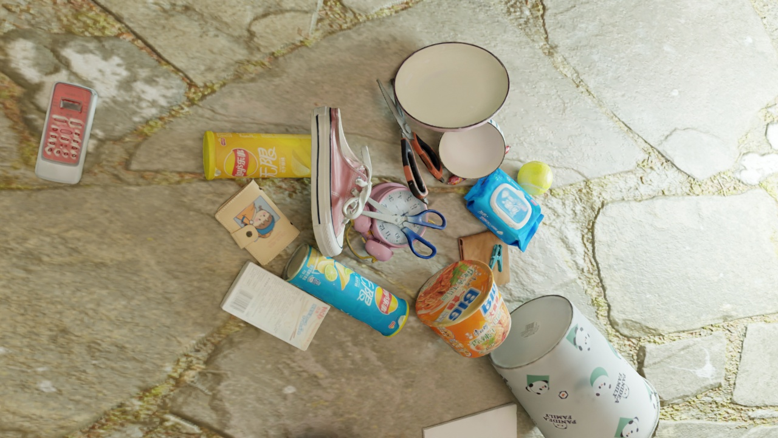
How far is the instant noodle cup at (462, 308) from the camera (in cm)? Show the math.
Opposite edges: (434, 274), (502, 343)
Physical span parallel to the image plane ~ 17.0 cm
Span in pixels = sqrt((502 - 434)**2 + (343 - 274)**2) = 97 px
Focal length ~ 560 px
Distance = focal length * physical span / span in pixels = 560 * 17.0 / 97 = 98.1 cm
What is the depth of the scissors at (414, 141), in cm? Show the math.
Opposite edges: (390, 83), (427, 204)
Physical span parallel to the image plane ~ 21.4 cm
Span in pixels = sqrt((427 - 390)**2 + (204 - 83)**2) = 127 px
Distance = focal length * physical span / span in pixels = 560 * 21.4 / 127 = 94.4 cm
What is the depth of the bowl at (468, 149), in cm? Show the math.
Opposite edges: (440, 160), (505, 142)
Physical span parallel to the image plane ~ 11.9 cm
Span in pixels = sqrt((505 - 440)**2 + (160 - 142)**2) = 67 px
Distance = focal length * physical span / span in pixels = 560 * 11.9 / 67 = 99.5 cm
